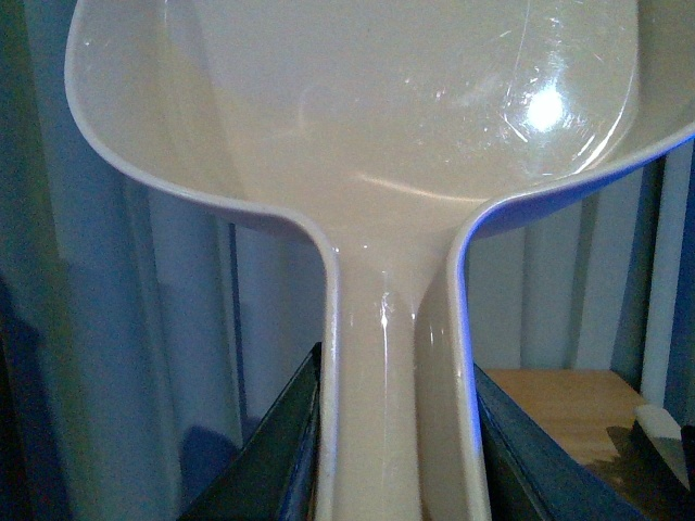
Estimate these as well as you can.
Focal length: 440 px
Q1. How far away from the viewer does pixel (605, 464) sit?
A1. 503 mm

Q2. In terms of distance from the camera, does pixel (387, 483) exceed pixel (417, 162)? Answer yes or no.
A2. no

Q3. whats closer to the camera pixel (627, 35) or pixel (551, 502)
A3. pixel (551, 502)

Q4. depth of pixel (148, 503) relative to pixel (501, 93), how much more
A4. 574 mm

Q5. Could you work out the distance between pixel (501, 93) and pixel (551, 502)?
A5. 155 mm

Q6. Length of the straight line joining pixel (387, 483) and pixel (417, 162)?
A6. 121 mm

